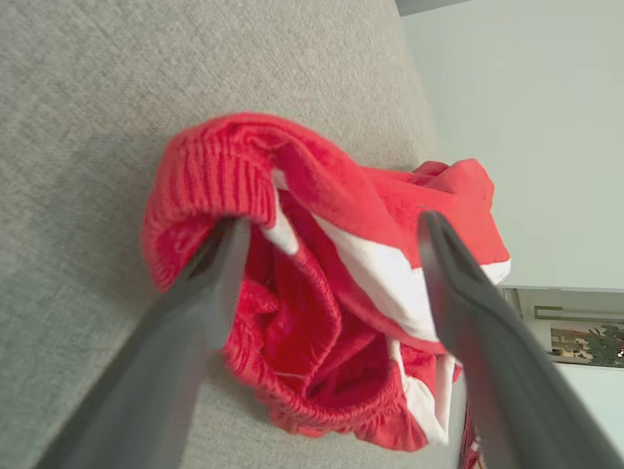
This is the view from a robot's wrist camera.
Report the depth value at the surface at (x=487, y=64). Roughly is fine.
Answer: 0.71 metres
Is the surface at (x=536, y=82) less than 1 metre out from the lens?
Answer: yes
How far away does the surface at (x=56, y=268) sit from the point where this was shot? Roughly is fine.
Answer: 0.10 metres
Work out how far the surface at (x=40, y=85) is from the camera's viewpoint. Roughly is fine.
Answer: 0.10 metres
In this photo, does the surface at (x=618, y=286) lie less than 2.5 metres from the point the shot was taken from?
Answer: yes
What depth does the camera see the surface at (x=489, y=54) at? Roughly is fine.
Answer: 0.69 metres
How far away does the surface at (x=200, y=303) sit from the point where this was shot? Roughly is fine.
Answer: 0.08 metres
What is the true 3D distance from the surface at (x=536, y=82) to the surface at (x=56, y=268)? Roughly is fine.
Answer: 0.79 metres
